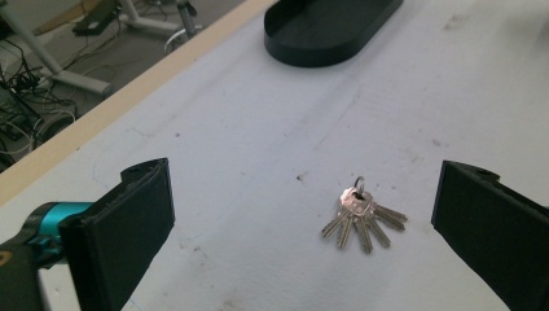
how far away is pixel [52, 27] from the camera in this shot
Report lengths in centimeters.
About 154.2 cm.
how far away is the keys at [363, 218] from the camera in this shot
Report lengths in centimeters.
About 24.9 cm.
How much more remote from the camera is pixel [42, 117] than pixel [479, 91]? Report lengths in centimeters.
About 112.1 cm.
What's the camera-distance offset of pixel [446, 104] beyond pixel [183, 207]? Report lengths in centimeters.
About 4.8 cm.
